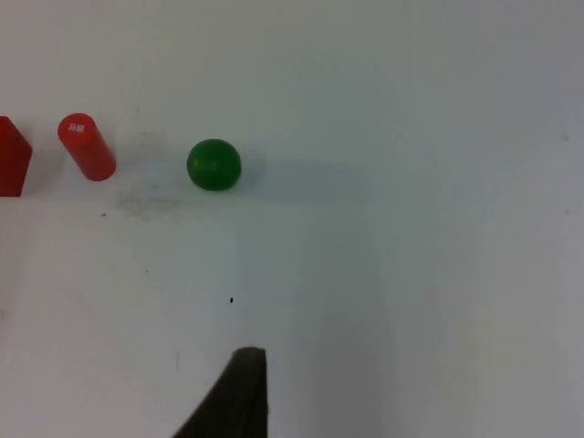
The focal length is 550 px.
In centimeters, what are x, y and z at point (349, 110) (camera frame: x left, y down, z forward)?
(-5.4, -11.5, 51.6)

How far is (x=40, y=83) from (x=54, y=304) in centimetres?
21.7

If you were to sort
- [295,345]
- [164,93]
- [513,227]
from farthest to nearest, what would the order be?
[164,93] → [513,227] → [295,345]

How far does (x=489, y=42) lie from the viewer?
55.4cm

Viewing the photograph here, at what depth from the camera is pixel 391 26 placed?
559mm

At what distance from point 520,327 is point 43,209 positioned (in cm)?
39.6

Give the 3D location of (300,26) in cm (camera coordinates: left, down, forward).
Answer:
(-1.0, -20.7, 55.6)

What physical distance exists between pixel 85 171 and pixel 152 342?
156 millimetres

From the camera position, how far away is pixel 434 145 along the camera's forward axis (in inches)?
19.80

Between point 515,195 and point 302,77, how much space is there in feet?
0.727

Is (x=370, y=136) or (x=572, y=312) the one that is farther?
(x=370, y=136)

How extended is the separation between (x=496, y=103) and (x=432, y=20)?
0.113 metres

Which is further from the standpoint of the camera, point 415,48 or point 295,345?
point 415,48

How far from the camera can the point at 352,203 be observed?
1.564 ft

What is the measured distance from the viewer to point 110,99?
51.4cm

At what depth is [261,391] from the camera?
0.308 ft

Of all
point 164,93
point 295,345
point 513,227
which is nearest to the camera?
point 295,345

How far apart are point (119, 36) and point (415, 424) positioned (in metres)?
0.441

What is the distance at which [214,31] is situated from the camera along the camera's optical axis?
1.806ft

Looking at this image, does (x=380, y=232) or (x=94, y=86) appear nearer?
(x=380, y=232)

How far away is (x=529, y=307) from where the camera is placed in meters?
0.442

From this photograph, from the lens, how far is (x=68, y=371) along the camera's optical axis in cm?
41.3

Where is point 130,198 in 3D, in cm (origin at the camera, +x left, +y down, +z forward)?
(13.6, -3.1, 47.3)
